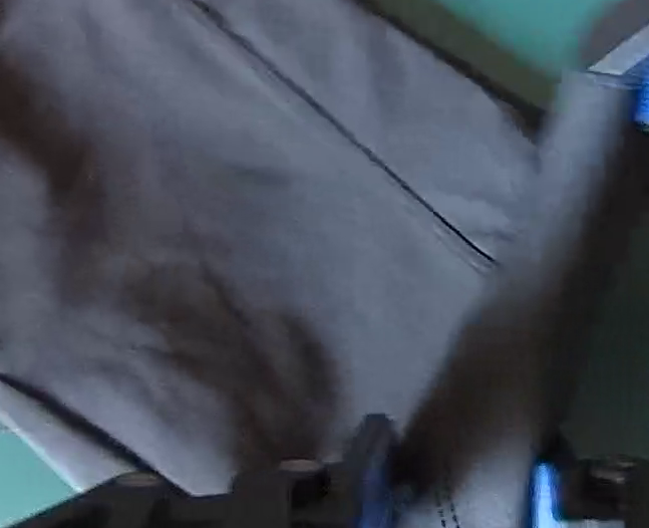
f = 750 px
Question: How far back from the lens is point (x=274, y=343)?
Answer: Roughly 19.3 cm from the viewpoint.

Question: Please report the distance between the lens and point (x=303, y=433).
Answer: I'd say 18.2 cm.

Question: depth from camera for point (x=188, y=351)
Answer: Roughly 18.9 cm from the viewpoint.

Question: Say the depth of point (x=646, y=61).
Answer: Approximately 12.9 cm.

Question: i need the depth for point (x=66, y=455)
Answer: It's roughly 18.0 cm from the lens.

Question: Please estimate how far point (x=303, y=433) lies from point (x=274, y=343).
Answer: My estimate is 2.5 cm.

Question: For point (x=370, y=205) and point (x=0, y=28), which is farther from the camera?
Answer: Point (x=0, y=28) is deeper.

